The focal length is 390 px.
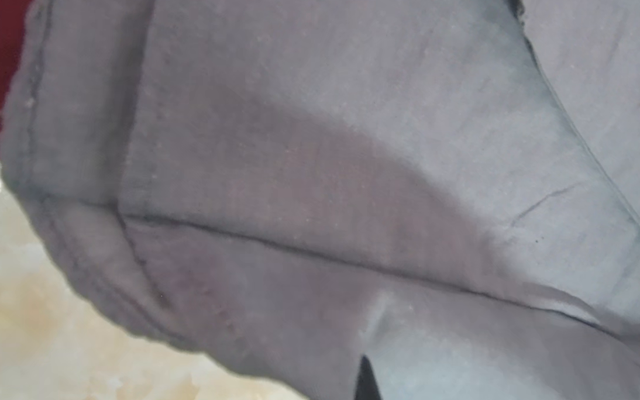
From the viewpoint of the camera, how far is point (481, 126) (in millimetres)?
164

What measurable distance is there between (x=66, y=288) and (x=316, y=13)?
0.128 meters

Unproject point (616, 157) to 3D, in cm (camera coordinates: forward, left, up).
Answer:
(19.6, -15.6, 2.1)

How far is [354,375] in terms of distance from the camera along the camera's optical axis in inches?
3.47

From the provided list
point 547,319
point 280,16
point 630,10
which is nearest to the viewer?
point 280,16

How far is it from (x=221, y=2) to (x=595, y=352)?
274 mm

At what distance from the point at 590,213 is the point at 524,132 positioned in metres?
0.077

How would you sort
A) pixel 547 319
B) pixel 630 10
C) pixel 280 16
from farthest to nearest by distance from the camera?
pixel 547 319 → pixel 630 10 → pixel 280 16

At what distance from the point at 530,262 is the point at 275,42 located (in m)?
0.173

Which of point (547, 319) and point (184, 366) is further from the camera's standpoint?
point (547, 319)

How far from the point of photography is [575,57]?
16.3 cm

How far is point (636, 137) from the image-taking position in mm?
194

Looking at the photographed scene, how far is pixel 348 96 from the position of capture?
0.141 m

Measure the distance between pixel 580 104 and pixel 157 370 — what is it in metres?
0.219

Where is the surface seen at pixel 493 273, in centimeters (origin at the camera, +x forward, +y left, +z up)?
(19.8, -8.8, -3.4)

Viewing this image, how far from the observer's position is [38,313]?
152 mm

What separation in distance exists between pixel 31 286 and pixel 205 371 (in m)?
0.075

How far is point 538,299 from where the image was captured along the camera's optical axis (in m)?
0.220

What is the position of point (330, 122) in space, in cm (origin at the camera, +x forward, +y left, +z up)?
(14.2, -0.4, 2.7)

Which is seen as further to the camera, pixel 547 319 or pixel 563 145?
pixel 547 319

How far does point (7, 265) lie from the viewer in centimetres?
14.2

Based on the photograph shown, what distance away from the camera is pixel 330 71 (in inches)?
5.35

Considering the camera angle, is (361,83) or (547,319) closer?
(361,83)
